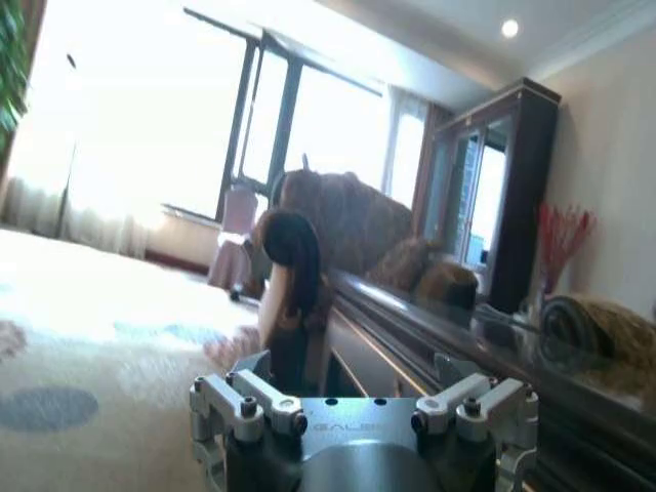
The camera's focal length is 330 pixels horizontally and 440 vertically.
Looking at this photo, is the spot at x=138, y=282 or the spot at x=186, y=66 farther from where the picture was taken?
The spot at x=186, y=66
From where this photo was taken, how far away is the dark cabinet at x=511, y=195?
2.88 m
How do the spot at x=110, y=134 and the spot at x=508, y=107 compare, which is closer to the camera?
The spot at x=508, y=107
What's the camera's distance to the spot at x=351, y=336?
1.05 m
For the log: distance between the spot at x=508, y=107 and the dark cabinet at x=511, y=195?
0.64 m
